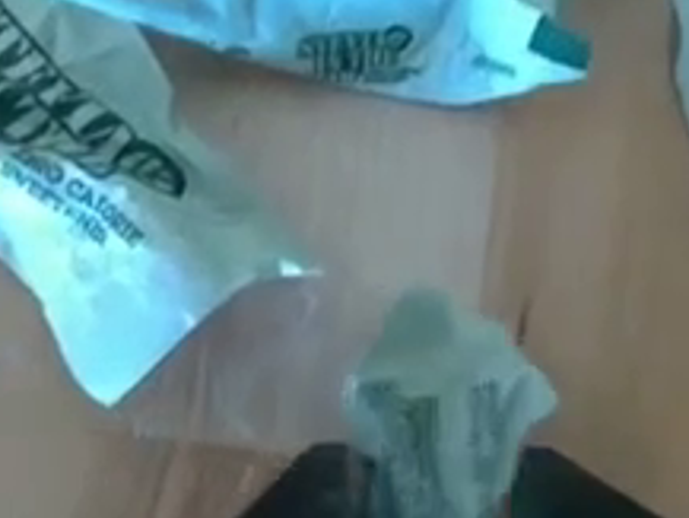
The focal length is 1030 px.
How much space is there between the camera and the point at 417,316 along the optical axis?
114 millimetres

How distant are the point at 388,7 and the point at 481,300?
0.03m

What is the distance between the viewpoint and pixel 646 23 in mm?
127

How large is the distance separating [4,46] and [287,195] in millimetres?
34

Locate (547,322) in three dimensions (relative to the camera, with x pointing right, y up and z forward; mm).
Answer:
(24, -7, 120)

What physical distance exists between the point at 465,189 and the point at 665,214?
2.5cm

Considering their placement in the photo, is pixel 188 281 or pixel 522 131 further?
pixel 522 131

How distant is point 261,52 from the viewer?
111mm

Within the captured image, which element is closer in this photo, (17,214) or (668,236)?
(17,214)

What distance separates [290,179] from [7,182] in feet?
0.10

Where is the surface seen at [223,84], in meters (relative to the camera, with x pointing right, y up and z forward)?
(-0.014, 0.020, 0.117)

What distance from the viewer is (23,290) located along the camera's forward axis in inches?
4.35

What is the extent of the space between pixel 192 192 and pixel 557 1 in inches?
2.01

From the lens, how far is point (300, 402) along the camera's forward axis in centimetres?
11.4

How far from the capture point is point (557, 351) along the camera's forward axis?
11.9cm

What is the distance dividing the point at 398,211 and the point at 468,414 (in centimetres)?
2.7

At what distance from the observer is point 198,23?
10.8 cm

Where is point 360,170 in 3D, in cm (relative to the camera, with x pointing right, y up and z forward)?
(0.2, 1.0, 11.9)

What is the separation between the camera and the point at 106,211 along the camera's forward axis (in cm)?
10.2

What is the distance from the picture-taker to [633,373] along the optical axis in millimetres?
121
